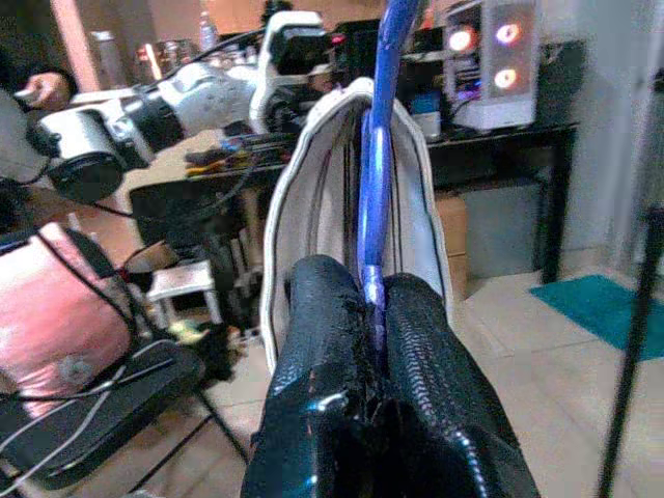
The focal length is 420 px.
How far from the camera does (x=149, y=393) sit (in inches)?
33.72

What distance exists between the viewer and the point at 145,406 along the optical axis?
2.744ft

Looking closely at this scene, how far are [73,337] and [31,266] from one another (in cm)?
17.0

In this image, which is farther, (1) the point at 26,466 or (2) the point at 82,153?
(1) the point at 26,466

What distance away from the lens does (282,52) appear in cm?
39.7

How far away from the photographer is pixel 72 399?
0.858m

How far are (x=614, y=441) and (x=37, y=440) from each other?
1039mm

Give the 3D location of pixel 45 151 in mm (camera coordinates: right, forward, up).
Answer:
(-253, 368, 83)

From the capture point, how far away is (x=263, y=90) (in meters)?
0.419

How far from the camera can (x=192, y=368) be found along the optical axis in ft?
2.994

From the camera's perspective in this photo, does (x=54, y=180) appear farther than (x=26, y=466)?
No

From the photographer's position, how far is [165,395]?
866mm

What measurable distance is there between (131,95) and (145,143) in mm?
47

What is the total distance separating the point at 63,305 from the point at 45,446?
0.875 feet

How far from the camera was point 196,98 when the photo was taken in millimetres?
406

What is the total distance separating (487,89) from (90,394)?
132.0cm

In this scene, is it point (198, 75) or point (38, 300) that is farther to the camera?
point (38, 300)

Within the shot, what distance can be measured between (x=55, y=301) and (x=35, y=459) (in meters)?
0.293

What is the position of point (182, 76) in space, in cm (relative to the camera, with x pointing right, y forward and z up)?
(-14.4, 40.3, 16.4)

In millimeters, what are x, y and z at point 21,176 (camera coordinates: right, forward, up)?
(-269, 362, 60)

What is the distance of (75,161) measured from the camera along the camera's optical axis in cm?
37.0
